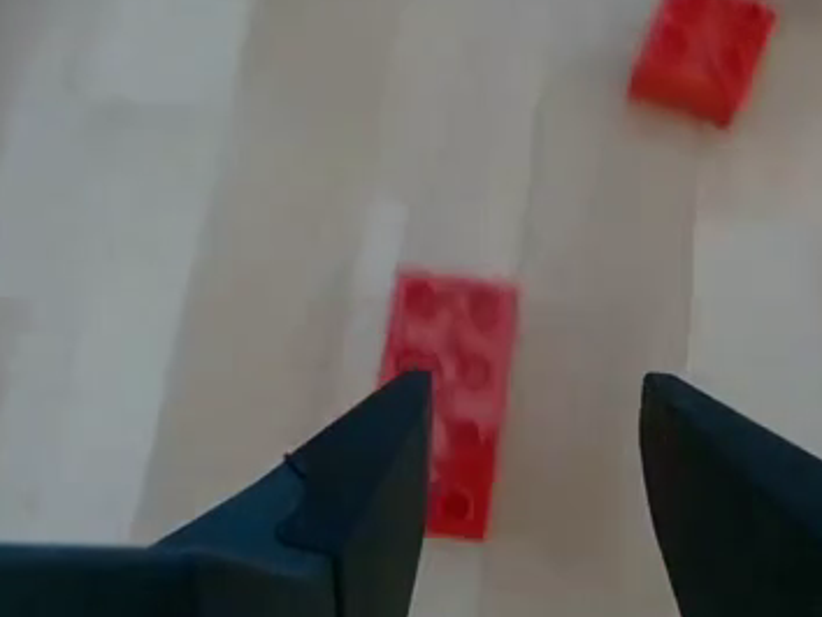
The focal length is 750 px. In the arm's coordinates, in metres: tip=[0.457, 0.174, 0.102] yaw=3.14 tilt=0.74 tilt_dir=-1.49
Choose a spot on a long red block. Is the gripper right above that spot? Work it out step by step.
Long red block: pixel (453, 390)
Spot straight below the gripper: (531, 485)
Error right in the image ≈ -0.018 m
Error up in the image ≈ 0.020 m
Image right, in the arm's axes = (cos(yaw), sin(yaw)) = (cos(3.14), sin(3.14)) = (-1.000, 0.002)
Image up, in the arm's axes = (-sin(yaw), cos(yaw)) = (-0.002, -1.000)
Move = error right · image right + error up · image up = -0.018 · (-1.000, 0.002) + 0.020 · (-0.002, -1.000) = (0.018, -0.020) m
Target = tip + move = (0.457, 0.174) + (0.018, -0.020) = (0.475, 0.154) m
Distance to move = √(0.018² + (-0.020)²) = 0.027 m
Lined up (within 0.02 m)? 0.027 ≥ 0.02, so no
